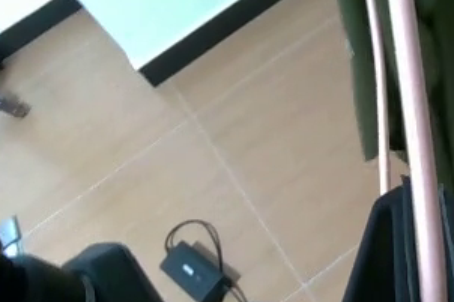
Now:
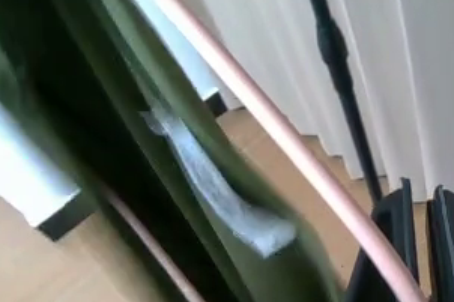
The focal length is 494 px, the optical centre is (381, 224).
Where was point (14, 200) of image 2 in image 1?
[120, 40]
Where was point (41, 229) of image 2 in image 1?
[142, 72]
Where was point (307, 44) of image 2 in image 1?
out of view
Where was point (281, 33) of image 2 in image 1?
out of view
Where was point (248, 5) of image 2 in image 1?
out of view
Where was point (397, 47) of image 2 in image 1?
out of view
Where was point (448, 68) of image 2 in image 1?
out of view
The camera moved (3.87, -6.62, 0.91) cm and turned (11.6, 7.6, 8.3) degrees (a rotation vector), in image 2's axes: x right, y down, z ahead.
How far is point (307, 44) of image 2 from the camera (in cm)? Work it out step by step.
In image 1: out of view, so can't triangulate
Depth ≈ 104.9 cm
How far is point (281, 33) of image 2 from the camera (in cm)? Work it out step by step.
In image 1: out of view, so can't triangulate
Depth ≈ 106.5 cm
